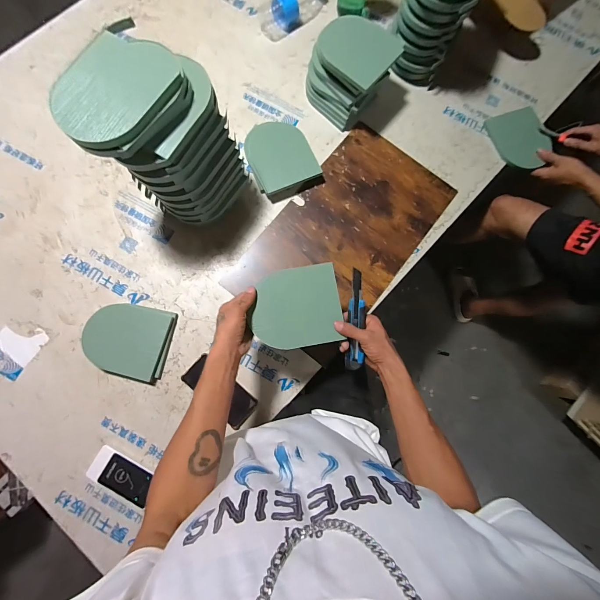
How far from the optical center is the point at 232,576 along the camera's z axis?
0.674 ft

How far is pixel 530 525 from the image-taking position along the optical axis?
28.5cm

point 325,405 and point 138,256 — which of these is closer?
point 325,405

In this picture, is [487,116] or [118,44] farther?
[487,116]

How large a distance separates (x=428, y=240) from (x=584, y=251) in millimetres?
389

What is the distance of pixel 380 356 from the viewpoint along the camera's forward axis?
51.7cm

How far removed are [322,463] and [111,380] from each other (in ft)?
1.815

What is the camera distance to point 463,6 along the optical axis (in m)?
0.621

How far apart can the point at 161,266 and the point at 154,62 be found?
15.50 inches

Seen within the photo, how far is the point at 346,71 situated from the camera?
2.214ft

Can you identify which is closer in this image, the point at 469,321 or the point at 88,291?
the point at 88,291

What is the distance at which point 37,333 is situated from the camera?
0.668 m

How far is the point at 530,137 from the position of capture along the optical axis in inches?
33.01

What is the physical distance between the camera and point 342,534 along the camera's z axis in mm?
227

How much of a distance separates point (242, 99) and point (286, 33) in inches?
9.38

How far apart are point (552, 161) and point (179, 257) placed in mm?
990

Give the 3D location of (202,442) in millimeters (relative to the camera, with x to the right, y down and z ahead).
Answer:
(-140, 205, 427)

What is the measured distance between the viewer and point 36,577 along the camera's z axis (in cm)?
120.6

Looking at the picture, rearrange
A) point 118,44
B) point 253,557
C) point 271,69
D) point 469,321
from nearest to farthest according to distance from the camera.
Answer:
1. point 253,557
2. point 118,44
3. point 271,69
4. point 469,321

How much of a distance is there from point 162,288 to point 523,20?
1.182 m

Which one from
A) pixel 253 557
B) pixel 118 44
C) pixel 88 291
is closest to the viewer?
pixel 253 557

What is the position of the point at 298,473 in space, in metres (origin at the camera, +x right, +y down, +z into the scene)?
(-0.002, 0.191, 0.326)

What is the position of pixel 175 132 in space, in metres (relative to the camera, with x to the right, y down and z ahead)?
(-0.203, -0.273, 0.483)
